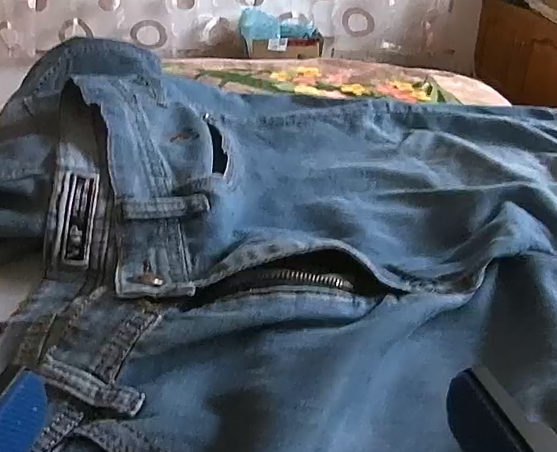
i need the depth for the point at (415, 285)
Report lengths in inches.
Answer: Approximately 10.6 in.
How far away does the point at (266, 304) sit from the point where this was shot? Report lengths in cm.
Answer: The depth is 22.6 cm.
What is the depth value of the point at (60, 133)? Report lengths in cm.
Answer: 32.4 cm from the camera.
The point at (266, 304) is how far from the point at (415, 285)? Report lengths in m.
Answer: Roughly 0.095 m in a straight line.
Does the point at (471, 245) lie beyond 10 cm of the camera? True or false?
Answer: True
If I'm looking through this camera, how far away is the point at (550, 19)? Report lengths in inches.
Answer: That's 64.0 in.
